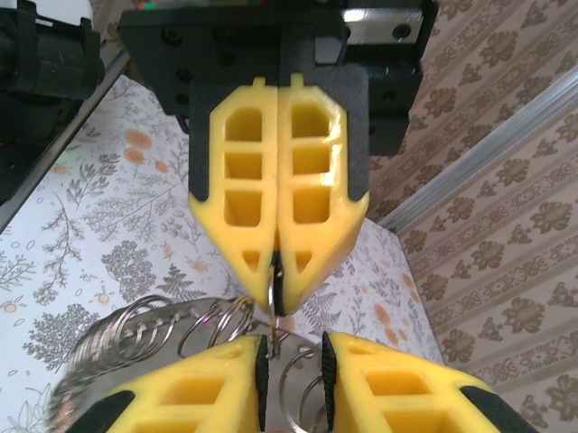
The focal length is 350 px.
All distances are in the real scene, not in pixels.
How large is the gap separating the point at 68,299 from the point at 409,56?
0.340 m

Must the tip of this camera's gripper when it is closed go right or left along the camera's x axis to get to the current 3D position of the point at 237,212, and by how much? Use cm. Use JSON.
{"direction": "left", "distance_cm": 1.7}

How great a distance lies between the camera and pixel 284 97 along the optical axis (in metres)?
0.101

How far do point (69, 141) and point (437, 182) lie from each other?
77.5 cm

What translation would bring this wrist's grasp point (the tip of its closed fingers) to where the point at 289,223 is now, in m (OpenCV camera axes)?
(-0.002, -0.034, 0.004)

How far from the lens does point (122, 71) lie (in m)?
0.590

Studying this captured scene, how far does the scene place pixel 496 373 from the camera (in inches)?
24.46

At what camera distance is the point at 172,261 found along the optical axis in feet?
1.371

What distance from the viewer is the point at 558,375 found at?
0.550 metres

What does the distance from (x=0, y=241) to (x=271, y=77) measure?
0.333 metres

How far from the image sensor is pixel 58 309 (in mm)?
308

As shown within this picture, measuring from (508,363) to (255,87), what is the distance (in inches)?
27.89

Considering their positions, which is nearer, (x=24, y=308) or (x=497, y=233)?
(x=24, y=308)

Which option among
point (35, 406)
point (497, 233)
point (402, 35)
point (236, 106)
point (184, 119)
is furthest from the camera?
point (497, 233)

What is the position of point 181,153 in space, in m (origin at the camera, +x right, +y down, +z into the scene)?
(-0.173, -0.098, 0.553)

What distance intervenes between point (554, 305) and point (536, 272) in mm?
67

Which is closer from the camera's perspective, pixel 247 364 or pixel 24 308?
pixel 247 364

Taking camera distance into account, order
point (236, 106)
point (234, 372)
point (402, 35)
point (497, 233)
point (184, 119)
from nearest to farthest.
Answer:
point (234, 372)
point (236, 106)
point (402, 35)
point (184, 119)
point (497, 233)

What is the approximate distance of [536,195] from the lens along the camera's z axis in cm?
70.1

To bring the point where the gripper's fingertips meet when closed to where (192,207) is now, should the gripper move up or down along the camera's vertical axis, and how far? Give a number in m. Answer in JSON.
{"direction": "up", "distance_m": 0.038}

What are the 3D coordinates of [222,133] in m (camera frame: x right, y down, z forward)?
(-0.020, -0.024, 0.100)

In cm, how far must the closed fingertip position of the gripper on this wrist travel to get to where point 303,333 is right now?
40.8

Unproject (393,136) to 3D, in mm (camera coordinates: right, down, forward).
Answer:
(43, -34, 150)

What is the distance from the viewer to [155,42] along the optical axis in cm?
11.0

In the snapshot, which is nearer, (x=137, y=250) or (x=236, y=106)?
(x=236, y=106)

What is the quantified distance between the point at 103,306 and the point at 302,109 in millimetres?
319

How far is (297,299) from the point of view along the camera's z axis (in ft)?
0.318
